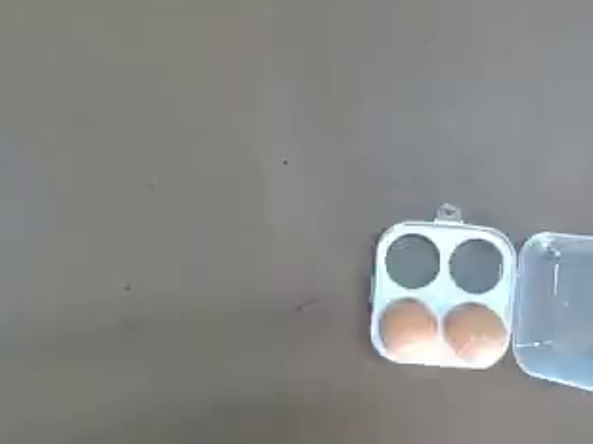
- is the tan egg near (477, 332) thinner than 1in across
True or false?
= false
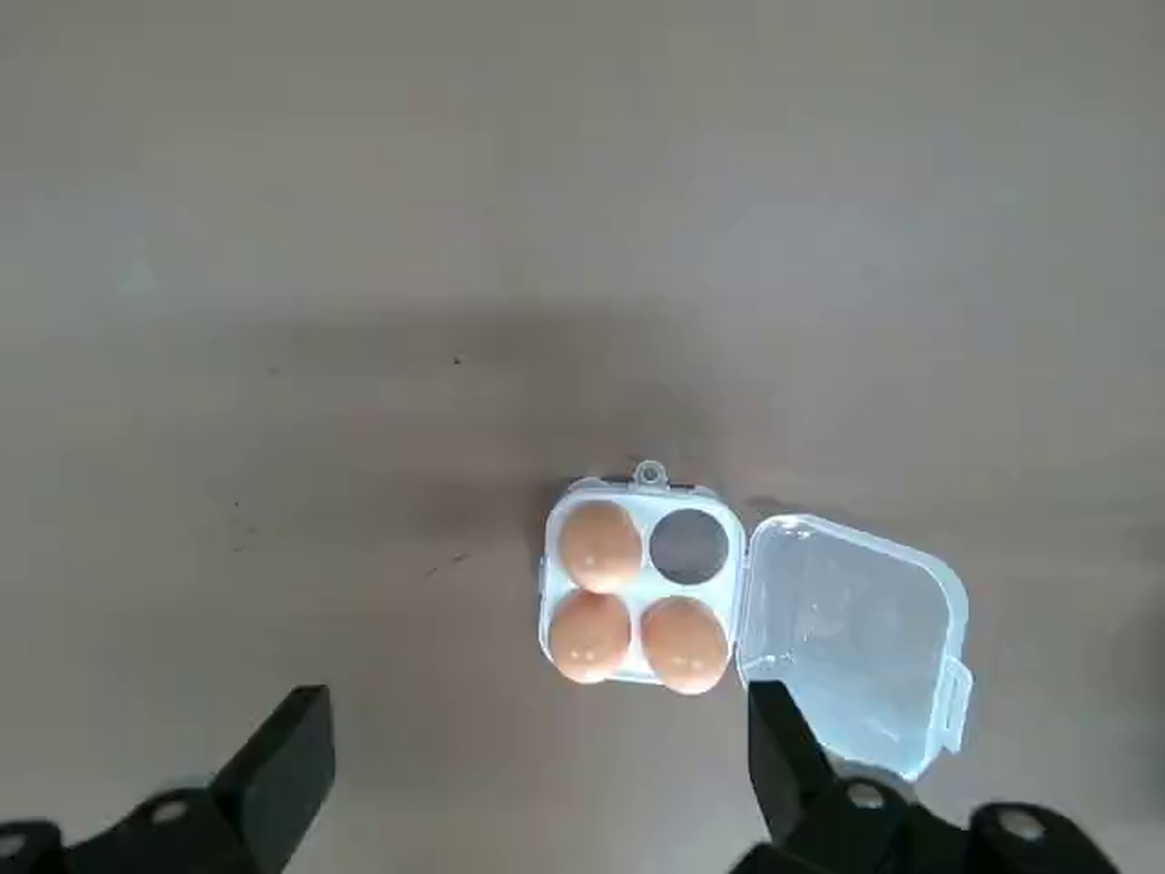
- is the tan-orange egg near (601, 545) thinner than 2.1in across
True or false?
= true
